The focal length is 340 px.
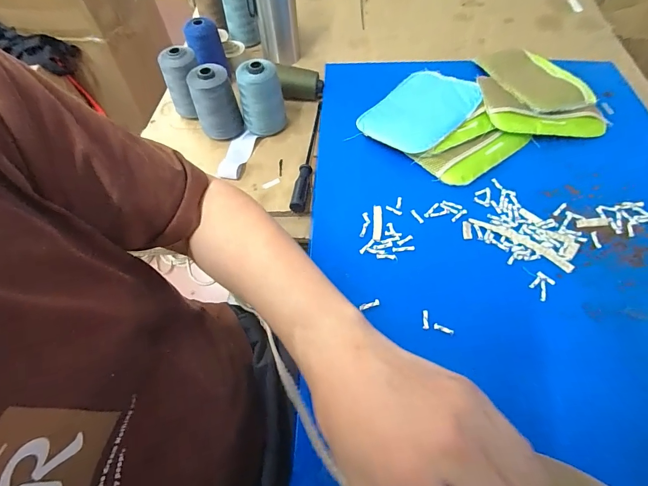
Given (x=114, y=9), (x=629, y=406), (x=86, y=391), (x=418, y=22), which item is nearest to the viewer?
(x=86, y=391)

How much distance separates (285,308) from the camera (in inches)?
9.13

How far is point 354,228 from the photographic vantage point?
1.592 ft

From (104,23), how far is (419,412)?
5.400 feet

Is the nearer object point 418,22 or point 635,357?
point 635,357

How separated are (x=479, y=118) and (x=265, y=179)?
1.197 ft

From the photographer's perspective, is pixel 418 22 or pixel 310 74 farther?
pixel 418 22

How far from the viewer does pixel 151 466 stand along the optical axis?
10.67 inches

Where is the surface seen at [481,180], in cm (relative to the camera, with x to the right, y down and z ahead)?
(23.7, -9.5, 51.7)

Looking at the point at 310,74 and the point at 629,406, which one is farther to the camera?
the point at 310,74

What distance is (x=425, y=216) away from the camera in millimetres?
491

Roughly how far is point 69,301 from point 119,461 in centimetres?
13.0

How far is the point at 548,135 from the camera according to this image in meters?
0.55

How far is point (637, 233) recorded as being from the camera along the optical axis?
18.02 inches

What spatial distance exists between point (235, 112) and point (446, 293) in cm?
44.6

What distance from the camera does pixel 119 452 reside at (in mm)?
248

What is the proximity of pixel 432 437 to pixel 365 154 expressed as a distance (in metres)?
0.46

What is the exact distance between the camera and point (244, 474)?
38.2 centimetres

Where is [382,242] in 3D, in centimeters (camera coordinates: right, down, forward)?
(7.9, 0.0, 46.8)

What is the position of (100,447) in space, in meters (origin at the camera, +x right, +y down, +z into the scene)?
(-0.150, 0.137, 0.230)

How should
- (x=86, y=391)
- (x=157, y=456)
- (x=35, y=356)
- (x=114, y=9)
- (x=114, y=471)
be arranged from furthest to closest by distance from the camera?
(x=114, y=9), (x=157, y=456), (x=114, y=471), (x=86, y=391), (x=35, y=356)

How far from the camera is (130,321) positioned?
24.7 centimetres

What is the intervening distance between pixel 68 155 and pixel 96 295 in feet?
0.29
